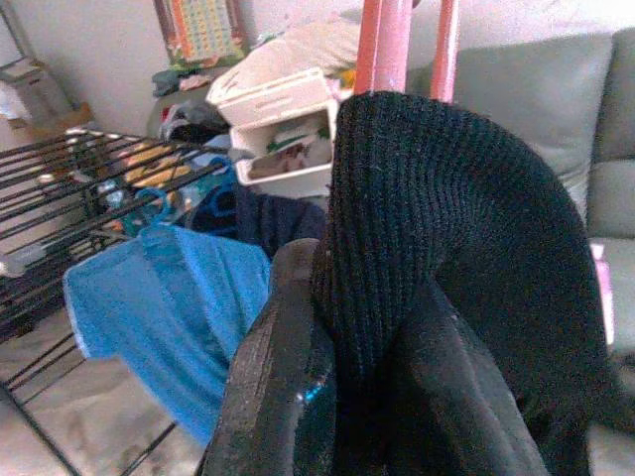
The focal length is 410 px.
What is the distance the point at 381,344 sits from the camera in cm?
6.3

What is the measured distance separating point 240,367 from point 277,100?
49.07 inches

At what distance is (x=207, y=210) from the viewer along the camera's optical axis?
95.7cm

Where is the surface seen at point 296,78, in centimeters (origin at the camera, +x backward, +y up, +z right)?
(-114.8, 45.5, -6.8)

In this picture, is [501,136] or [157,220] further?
[157,220]

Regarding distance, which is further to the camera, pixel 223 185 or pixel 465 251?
pixel 223 185

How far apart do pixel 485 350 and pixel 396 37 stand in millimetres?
58

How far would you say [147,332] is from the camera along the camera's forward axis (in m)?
0.848

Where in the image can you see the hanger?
(382, 44)

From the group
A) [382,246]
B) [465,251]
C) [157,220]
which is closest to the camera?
[382,246]

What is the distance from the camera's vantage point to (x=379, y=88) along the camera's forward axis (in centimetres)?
7.7

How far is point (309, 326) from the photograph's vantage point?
0.062 meters

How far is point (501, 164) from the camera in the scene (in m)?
0.074

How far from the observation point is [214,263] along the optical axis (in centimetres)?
85.4

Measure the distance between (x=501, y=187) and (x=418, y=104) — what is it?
27mm

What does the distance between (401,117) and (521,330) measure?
6.8cm

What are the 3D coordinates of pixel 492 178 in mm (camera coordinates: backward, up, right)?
(-76, 11, 33)

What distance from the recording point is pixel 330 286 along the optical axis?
63 mm
